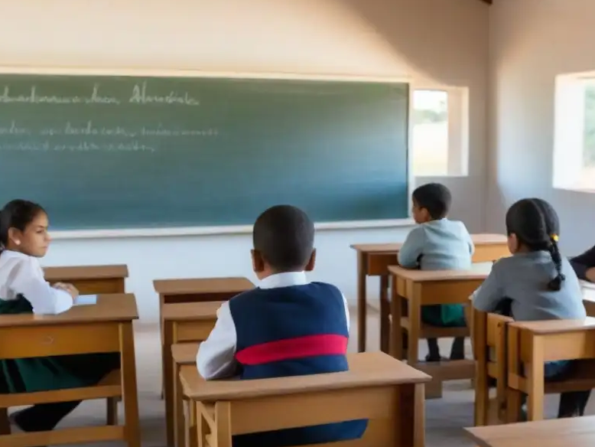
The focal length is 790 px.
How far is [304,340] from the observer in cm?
209

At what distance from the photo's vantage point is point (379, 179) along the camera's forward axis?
6.54 m

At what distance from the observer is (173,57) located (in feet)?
19.8

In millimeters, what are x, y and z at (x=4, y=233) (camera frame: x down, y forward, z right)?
(37, 3086, -1125)

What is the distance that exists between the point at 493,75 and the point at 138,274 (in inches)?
134

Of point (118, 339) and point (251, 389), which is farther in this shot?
point (118, 339)

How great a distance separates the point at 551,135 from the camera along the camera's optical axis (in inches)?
236

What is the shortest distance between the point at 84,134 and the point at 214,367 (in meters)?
4.14

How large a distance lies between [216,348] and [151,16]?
174 inches

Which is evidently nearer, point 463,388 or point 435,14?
point 463,388

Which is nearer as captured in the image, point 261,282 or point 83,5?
point 261,282

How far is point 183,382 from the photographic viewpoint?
213cm

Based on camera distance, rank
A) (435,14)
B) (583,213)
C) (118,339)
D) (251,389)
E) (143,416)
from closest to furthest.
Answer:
(251,389) → (118,339) → (143,416) → (583,213) → (435,14)

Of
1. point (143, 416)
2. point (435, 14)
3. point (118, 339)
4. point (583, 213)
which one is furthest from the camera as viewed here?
point (435, 14)

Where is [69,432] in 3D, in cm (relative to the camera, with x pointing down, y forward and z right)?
(80, 304, -87)

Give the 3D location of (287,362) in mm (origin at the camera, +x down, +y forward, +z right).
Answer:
(367, 2082, -25)

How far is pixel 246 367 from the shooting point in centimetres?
210

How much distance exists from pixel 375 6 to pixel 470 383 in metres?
3.43

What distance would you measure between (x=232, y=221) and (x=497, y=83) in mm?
2550

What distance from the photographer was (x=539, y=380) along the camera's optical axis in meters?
2.94

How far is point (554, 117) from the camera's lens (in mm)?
5931

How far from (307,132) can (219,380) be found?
442 cm

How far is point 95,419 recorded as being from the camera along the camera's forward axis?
3888 millimetres
